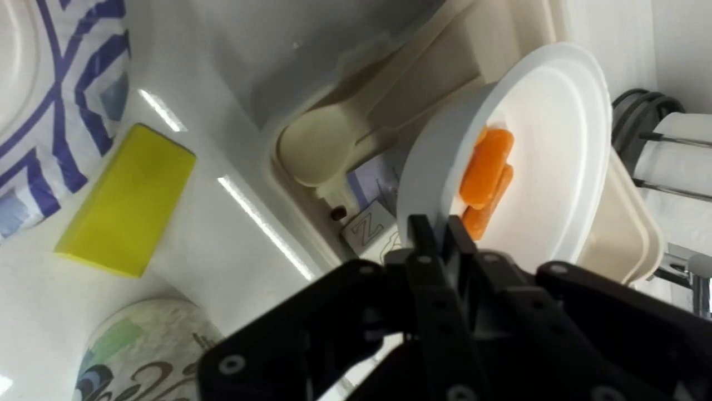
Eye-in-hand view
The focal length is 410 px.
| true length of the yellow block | 6 centimetres |
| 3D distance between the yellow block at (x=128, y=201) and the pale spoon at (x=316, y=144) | 9 centimetres |
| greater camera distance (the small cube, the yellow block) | the small cube |
